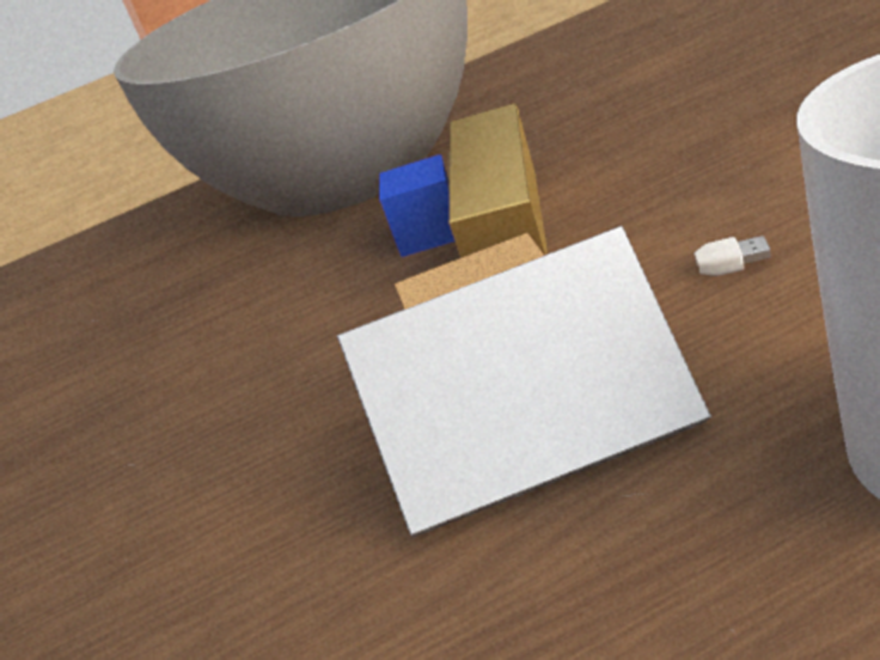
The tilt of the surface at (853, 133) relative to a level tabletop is 89°.
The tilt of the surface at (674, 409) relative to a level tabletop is 43°.
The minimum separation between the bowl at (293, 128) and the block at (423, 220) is 0.023 metres.
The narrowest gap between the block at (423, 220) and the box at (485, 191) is 0.004 metres.
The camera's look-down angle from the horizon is 31°.
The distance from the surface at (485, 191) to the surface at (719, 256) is 0.113 metres.
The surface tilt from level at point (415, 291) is 0°.
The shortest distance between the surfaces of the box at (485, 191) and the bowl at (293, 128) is 0.021 metres.
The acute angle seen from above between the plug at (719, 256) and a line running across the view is 2°.
